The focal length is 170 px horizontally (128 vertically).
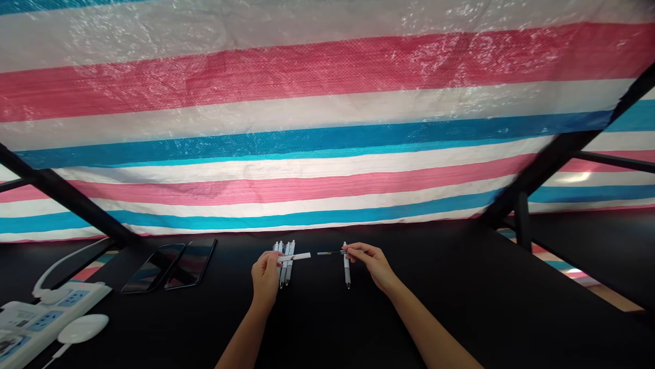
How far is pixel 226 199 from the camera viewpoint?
358 millimetres

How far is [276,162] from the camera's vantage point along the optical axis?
331 millimetres

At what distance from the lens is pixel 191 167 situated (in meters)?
0.33

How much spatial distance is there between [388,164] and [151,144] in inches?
17.50

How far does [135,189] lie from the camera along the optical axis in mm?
323

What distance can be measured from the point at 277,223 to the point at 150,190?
0.31 metres

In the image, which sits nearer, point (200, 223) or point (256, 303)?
point (256, 303)

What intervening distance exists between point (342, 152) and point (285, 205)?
20.2 centimetres

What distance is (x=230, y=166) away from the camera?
0.34 m

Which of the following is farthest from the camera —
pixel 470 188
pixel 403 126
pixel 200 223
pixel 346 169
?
pixel 470 188

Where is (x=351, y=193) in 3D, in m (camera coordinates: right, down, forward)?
(0.054, 0.027, 0.394)

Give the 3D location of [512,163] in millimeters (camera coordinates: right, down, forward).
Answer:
(444, -65, 467)

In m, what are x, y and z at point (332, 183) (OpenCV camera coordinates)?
(0.009, -0.002, 0.365)

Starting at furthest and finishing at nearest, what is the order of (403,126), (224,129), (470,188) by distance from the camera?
(470,188), (403,126), (224,129)

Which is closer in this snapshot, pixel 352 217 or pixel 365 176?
pixel 365 176

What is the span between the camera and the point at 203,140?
0.911 ft

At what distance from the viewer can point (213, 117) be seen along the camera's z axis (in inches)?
10.04

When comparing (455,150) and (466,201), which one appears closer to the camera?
(455,150)

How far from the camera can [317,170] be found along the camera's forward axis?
34.3 cm

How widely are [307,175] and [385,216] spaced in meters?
0.28

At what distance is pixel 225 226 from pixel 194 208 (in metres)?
0.12

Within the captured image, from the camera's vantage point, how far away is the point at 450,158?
0.38 m

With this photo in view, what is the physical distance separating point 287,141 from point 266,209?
0.21 meters
